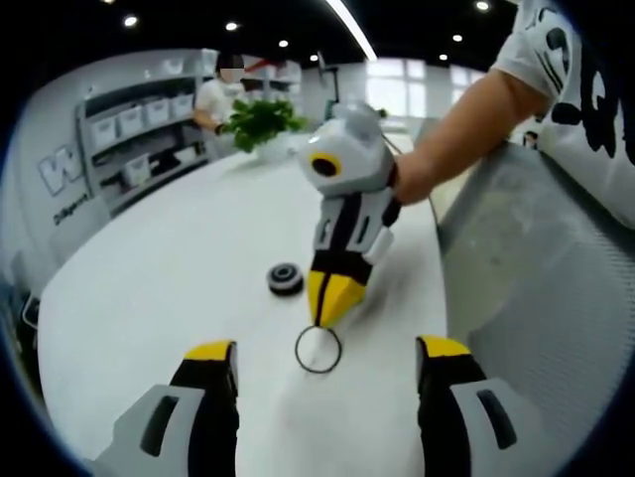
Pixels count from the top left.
Q: Of point (404, 234) and point (358, 115), which is a longer way from the camera? Tell me briefly.
A: Point (404, 234) lies farther out.
Q: For point (274, 85) and point (324, 272), how much farther from the camera is the first? Tell me briefly.
A: 286.1 cm.
Q: Find the depth of point (255, 196). Tell me briefly.
A: Approximately 51.2 cm.
Q: What's the camera's distance to point (258, 86)? Tell me briefly.
A: Estimated at 274.5 cm.
Q: Kindly provide the distance between point (258, 86) and point (255, 196). Tell me briefly.
A: They're about 352.1 cm apart.
